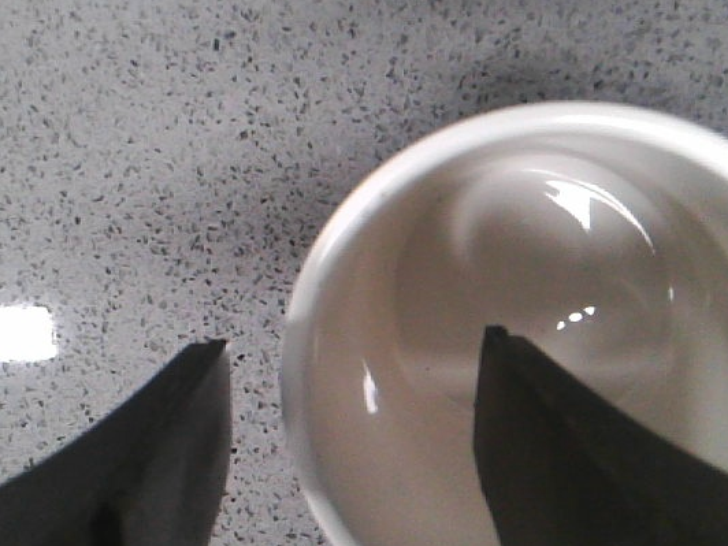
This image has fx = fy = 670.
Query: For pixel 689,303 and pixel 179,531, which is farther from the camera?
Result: Pixel 689,303.
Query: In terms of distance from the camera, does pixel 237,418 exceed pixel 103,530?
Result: Yes.
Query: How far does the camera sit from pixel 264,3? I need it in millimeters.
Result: 196 mm.
